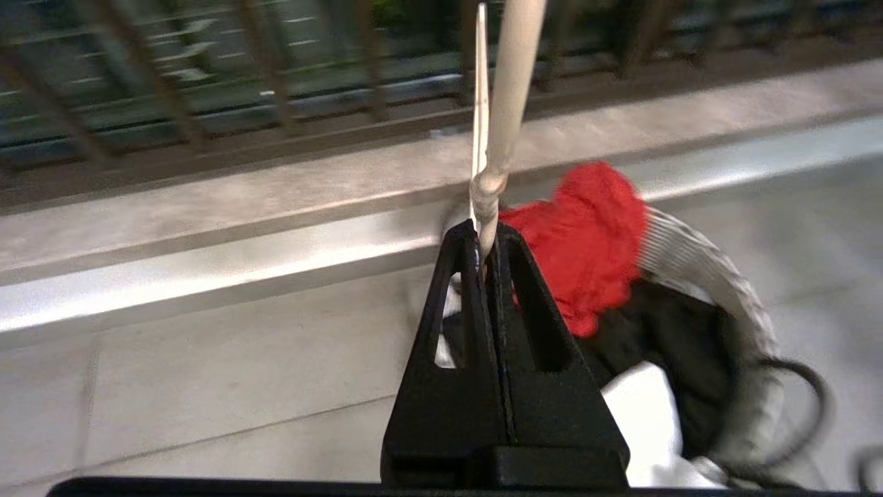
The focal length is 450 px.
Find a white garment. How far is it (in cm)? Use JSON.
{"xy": [639, 397], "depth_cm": 45.7}
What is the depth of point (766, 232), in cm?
93.8
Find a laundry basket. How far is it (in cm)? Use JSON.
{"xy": [681, 257], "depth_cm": 58.9}
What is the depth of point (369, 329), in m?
0.861
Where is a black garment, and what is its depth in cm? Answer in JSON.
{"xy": [670, 330], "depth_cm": 50.9}
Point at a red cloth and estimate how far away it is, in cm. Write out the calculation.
Position in the image: (581, 230)
Edges: (558, 189), (627, 299)
Apparent span = sqrt((627 - 558)^2 + (299 - 189)^2) = 130 px
Real span: about 15.6 cm
Depth = focal length * real span / apparent span = 450 * 15.6 / 130 = 54.0 cm
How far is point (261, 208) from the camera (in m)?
0.662
